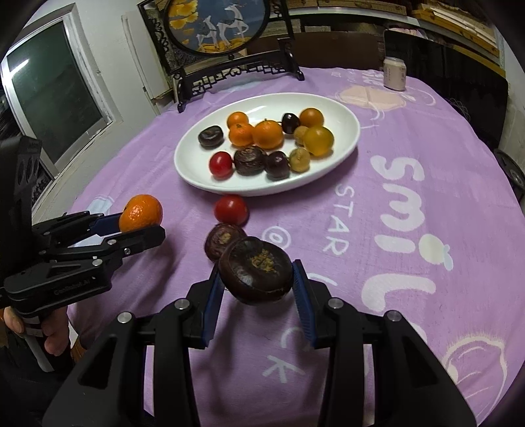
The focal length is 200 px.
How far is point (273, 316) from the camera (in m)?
0.14
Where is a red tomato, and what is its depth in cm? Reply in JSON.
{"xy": [230, 209], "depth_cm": 18.2}
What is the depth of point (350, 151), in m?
0.18
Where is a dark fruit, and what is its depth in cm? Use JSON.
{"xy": [256, 270], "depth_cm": 9.9}
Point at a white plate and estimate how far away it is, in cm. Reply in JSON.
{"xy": [190, 157], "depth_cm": 27.2}
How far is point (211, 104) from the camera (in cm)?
46.6
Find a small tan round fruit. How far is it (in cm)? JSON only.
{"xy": [299, 157], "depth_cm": 20.4}
